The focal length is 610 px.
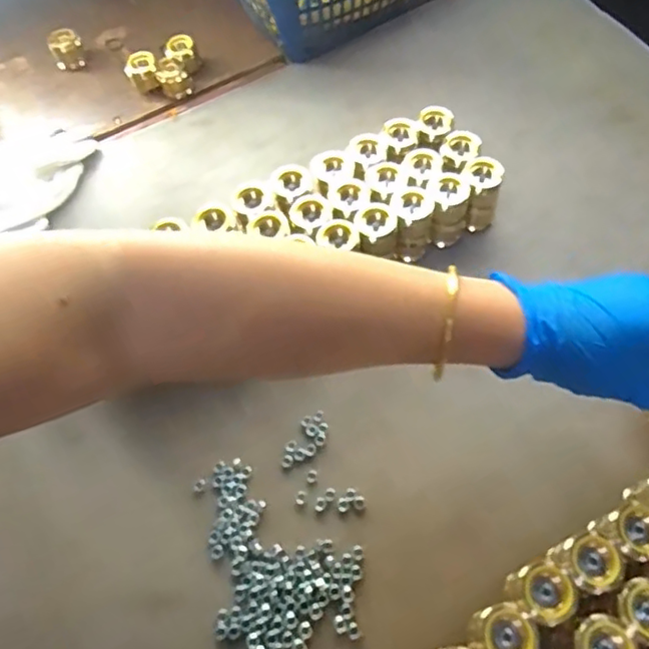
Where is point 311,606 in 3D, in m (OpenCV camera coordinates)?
(-0.006, 0.174, 0.398)

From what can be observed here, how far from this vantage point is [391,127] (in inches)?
19.54

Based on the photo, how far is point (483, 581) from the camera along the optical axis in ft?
1.268

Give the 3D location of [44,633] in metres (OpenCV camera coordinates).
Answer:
(-0.174, 0.192, 0.417)

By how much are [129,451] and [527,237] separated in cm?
35.4

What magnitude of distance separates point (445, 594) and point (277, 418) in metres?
0.163

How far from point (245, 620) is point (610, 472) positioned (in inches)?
9.92

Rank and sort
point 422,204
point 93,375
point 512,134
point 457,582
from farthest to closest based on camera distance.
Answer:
point 512,134, point 422,204, point 457,582, point 93,375

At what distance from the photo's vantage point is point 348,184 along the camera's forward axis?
1.561 ft

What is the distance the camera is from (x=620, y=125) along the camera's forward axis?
1.774ft

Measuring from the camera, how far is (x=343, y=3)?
0.572 meters

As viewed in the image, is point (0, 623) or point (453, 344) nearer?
point (453, 344)

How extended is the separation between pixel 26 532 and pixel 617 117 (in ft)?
1.933

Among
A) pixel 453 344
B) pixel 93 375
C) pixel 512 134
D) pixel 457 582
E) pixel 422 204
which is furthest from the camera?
pixel 512 134

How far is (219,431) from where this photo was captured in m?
0.456

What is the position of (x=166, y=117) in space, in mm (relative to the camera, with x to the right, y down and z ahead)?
(-158, -210, 615)

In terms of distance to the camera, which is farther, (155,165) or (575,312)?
(155,165)

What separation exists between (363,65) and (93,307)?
457 mm

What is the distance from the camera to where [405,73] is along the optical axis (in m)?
0.592

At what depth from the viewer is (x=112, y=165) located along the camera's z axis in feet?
1.928

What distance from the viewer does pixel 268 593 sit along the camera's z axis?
40.2 cm

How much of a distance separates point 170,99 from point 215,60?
69 millimetres

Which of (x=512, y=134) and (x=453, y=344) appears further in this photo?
(x=512, y=134)
